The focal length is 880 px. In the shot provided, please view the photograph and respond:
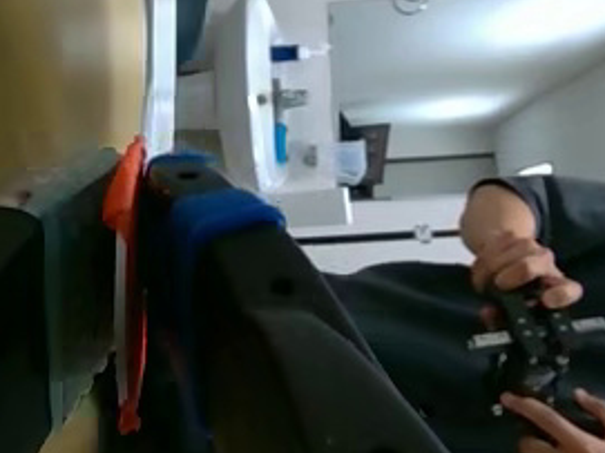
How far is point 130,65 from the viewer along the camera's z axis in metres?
0.205

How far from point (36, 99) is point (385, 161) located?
2.894 m

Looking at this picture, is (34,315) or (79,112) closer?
(34,315)

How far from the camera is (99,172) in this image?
0.355 ft

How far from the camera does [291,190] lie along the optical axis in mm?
2443

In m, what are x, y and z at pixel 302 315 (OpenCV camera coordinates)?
(0.000, 0.008, 0.081)

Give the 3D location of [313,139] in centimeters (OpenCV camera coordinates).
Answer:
(2.9, -26.6, 264.8)

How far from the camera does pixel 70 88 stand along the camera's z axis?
0.157 meters

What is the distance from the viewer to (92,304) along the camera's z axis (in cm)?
10.8

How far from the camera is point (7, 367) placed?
0.086m

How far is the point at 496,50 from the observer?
285.4 centimetres

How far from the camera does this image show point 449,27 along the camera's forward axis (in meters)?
2.779

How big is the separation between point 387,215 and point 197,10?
2.181m

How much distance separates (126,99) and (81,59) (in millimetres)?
35

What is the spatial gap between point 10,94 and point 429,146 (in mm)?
3005

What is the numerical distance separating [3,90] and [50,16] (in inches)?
0.89

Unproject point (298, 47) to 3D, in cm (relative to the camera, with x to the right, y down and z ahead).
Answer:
(-1.6, -53.5, 259.5)

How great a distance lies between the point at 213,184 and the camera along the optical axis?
0.106 meters
